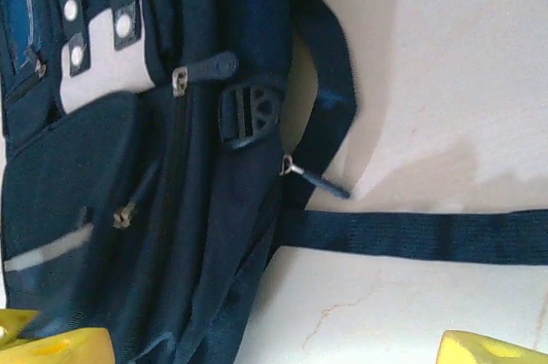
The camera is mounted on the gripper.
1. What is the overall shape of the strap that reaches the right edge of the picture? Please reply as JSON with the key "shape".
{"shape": "long flat strip"}
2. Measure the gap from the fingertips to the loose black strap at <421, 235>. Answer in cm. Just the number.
13.9
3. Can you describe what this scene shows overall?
A dark navy or black backpack with zips, a buckle and a light patch lies on a pale surface marked with thin brownish veins or cracks. Straps extend from its right side, one of them running out to the right edge of the view. Yellow gripper fingers are visible at the bottom corners.
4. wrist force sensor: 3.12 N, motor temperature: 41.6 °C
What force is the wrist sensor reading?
3.12 N
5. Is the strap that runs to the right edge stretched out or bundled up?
It is stretched out nearly straight across the pale surface.
